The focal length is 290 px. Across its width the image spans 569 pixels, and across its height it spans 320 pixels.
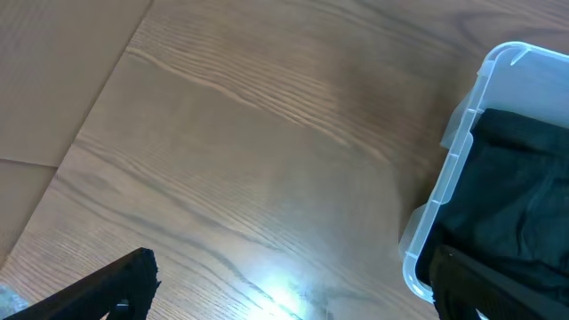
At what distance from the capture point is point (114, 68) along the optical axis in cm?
53.3

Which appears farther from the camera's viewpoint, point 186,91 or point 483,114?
point 186,91

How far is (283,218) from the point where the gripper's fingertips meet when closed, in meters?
0.344

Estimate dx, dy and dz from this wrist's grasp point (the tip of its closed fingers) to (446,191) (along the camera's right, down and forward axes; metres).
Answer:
(0.171, -0.001, 0.209)

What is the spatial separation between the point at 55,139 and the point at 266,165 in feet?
1.255

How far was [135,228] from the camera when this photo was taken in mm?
469

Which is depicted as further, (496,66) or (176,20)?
(176,20)

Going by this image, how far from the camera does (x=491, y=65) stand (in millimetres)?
299

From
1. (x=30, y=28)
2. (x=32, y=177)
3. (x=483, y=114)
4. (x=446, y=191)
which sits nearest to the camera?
(x=446, y=191)

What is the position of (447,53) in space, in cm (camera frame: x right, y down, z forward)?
(24.9, -16.5, 44.2)

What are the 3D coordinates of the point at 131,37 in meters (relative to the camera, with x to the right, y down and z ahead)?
(-0.295, -0.233, 0.543)

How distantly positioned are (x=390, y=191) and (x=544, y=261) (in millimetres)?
182

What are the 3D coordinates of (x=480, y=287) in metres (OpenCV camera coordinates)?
(0.045, 0.030, 0.067)

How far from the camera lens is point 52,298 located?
65 mm

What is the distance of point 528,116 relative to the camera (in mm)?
372

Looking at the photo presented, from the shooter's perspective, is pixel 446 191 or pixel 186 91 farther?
pixel 186 91

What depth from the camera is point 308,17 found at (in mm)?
490

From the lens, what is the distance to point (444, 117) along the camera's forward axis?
42.5 cm

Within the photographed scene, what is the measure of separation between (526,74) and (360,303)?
34.9 cm

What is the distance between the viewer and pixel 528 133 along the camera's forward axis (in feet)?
1.134

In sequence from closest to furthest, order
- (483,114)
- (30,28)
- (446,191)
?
(446,191) < (483,114) < (30,28)

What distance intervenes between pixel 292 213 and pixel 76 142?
16.25 inches

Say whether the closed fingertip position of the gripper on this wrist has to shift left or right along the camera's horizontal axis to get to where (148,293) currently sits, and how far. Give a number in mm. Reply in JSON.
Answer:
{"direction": "left", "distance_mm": 45}

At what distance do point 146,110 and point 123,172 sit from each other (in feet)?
0.376

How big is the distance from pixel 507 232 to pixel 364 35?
344 millimetres

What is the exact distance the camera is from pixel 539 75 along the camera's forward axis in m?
0.318

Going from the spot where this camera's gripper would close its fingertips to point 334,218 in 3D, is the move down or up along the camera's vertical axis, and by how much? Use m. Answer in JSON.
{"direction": "down", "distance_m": 0.051}
